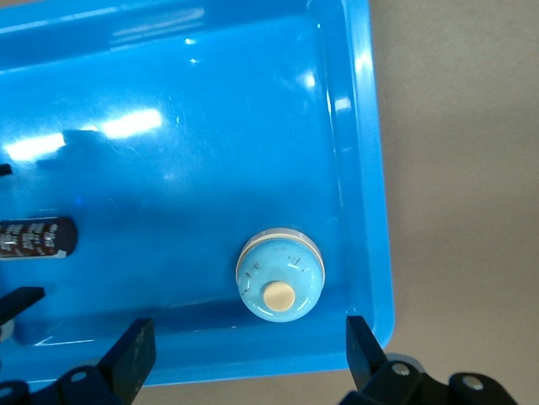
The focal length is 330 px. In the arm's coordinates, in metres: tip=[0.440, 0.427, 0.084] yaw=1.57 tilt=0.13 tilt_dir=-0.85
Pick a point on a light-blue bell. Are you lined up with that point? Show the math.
Light-blue bell: at (280, 274)
Spot straight below the gripper: (260, 282)
Gap right in the image ≈ 0.012 m
Gap up in the image ≈ 0.005 m
Image right, in the arm's axes = (cos(yaw), sin(yaw)) = (cos(1.57), sin(1.57)) = (0.001, 1.000)
Image up, in the arm's axes = (-sin(yaw), cos(yaw)) = (-1.000, 0.001)
Move = gap right × image right + gap up × image up = 0.012 × (0.001, 1.000) + 0.005 × (-1.000, 0.001) = (-0.005, 0.012) m
New position = tip + move = (0.440, 0.427) + (-0.005, 0.012) = (0.435, 0.439) m
Distance to move = √((-0.005)² + 0.012²) = 0.013 m
Lined up (within 0.02 m)? 0.013 < 0.02, so yes
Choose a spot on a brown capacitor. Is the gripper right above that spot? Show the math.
Brown capacitor: at (38, 237)
Spot straight below the gripper: (260, 282)
Gap right in the image ≈ -0.150 m
Gap up in the image ≈ 0.028 m
Image right, in the arm's axes = (cos(yaw), sin(yaw)) = (cos(1.57), sin(1.57)) = (0.001, 1.000)
Image up, in the arm's axes = (-sin(yaw), cos(yaw)) = (-1.000, 0.001)
Move = gap right × image right + gap up × image up = -0.150 × (0.001, 1.000) + 0.028 × (-1.000, 0.001) = (-0.028, -0.150) m
New position = tip + move = (0.440, 0.427) + (-0.028, -0.150) = (0.412, 0.277) m
Distance to move = √((-0.028)² + (-0.150)²) = 0.153 m
Lined up (within 0.02 m)? 0.153 ≥ 0.02, so no
